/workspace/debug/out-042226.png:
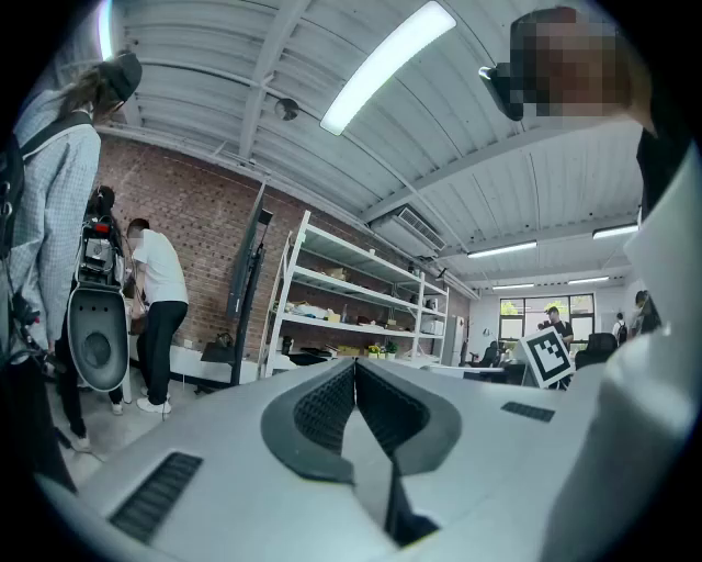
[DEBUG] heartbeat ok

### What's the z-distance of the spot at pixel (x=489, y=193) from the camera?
The spot at pixel (x=489, y=193) sits about 169cm away.

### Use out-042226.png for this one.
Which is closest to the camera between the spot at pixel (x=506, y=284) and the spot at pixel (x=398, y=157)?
Pretty sure it's the spot at pixel (x=398, y=157).

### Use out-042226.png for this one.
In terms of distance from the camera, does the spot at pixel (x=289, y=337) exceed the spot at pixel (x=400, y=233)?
no

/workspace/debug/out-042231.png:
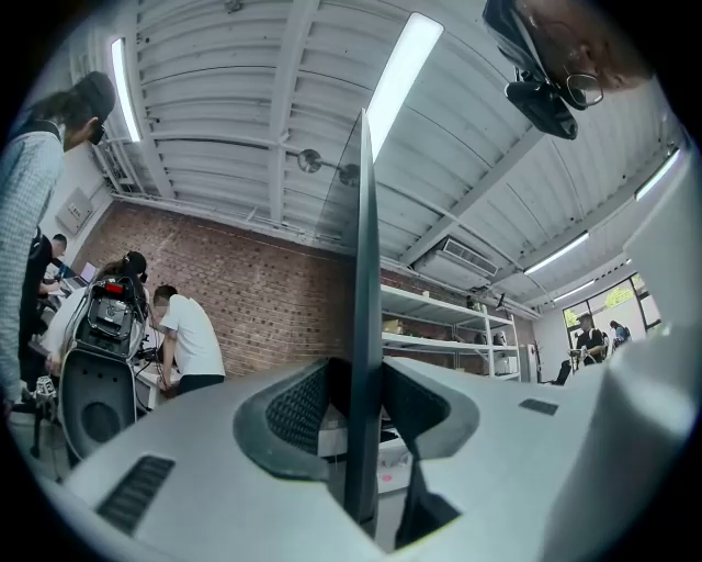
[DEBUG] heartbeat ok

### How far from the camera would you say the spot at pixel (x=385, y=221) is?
I'd estimate 210cm.

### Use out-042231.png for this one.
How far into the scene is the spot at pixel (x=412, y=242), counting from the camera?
Its depth is about 236cm.

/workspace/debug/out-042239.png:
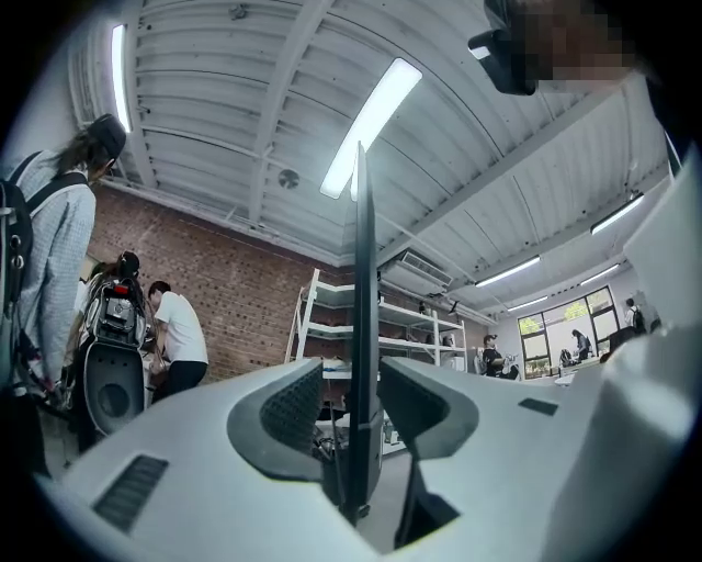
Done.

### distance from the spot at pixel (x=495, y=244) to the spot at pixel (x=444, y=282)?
Best guess: 111cm.

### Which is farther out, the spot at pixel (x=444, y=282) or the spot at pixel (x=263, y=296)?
The spot at pixel (x=444, y=282), I'd say.

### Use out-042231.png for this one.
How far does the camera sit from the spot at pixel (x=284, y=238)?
208cm from the camera.

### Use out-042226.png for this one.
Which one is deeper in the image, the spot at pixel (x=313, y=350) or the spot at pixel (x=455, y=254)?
the spot at pixel (x=455, y=254)

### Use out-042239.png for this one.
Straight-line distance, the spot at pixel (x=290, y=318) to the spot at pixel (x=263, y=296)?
Approximately 43cm.

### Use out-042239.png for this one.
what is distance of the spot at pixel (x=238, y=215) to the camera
Estimated at 200cm.

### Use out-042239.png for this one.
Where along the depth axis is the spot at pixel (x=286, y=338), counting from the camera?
Its depth is about 190cm.

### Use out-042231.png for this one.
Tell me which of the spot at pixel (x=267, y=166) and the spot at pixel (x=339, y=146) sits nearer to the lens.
the spot at pixel (x=339, y=146)

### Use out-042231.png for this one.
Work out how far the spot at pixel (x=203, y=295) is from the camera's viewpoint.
The depth is 146cm.

